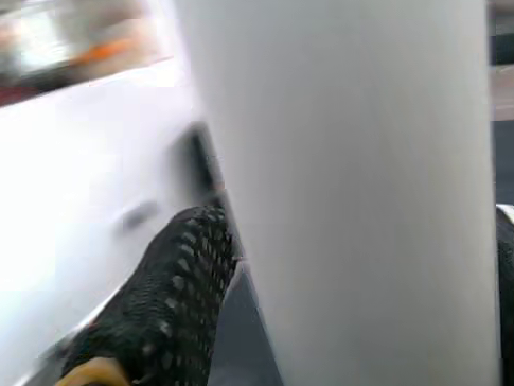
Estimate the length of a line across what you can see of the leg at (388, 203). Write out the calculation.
Real span ~ 3.5 cm
Edge pixels: (232, 209), (494, 199)
Span in the image = sqrt((494 - 232)**2 + (209 - 199)**2) = 262 px
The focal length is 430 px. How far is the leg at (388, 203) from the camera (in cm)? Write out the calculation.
Distance = focal length * real span / span in the image = 430 * 3.5 / 262 = 5.7 cm
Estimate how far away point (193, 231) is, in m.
0.078
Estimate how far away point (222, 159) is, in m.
0.060
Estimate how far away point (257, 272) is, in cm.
6.0
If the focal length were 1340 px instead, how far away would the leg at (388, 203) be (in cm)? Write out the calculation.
Distance = focal length * real span / span in the image = 1340 * 3.5 / 262 = 17.9 cm
